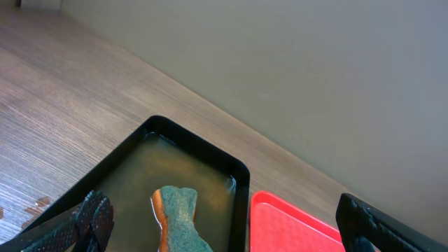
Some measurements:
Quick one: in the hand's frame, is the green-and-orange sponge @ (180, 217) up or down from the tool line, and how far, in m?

Down 0.128 m.

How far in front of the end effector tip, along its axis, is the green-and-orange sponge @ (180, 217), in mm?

About 110 mm.

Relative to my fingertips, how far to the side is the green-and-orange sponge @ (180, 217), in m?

Left 0.047 m.

